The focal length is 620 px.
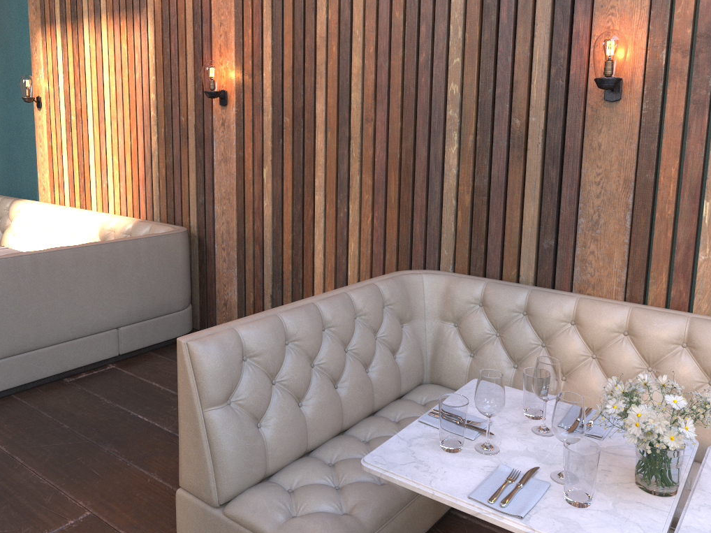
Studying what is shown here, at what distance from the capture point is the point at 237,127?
14.5ft

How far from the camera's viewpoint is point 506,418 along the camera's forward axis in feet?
7.04

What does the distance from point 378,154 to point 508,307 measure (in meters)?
1.24

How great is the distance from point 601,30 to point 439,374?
1889 mm

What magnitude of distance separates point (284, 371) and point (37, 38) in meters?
5.15

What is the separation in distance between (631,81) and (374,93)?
1.46 m

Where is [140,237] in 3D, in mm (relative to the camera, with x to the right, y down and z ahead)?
(-1516, -203, 4344)

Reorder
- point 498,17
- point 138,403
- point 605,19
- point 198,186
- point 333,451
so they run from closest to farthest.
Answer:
1. point 333,451
2. point 605,19
3. point 498,17
4. point 138,403
5. point 198,186

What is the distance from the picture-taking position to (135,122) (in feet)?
16.9

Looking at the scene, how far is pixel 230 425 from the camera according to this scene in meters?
2.31

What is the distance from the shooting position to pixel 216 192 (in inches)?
185

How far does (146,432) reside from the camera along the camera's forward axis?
3.40 meters

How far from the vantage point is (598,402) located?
2.84 m

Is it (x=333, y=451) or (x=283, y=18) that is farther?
(x=283, y=18)

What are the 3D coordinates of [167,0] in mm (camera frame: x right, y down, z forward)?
(-1462, -2064, 4671)

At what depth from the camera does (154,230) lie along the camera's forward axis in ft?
16.0

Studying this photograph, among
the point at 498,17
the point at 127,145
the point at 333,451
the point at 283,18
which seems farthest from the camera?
the point at 127,145

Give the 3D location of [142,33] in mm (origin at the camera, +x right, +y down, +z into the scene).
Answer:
(-1732, -1898, 4916)

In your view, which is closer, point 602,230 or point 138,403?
point 602,230

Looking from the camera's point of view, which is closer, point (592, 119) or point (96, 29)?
point (592, 119)

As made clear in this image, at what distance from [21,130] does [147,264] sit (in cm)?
327

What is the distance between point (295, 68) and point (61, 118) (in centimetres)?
307

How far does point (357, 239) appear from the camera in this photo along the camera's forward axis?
393 cm
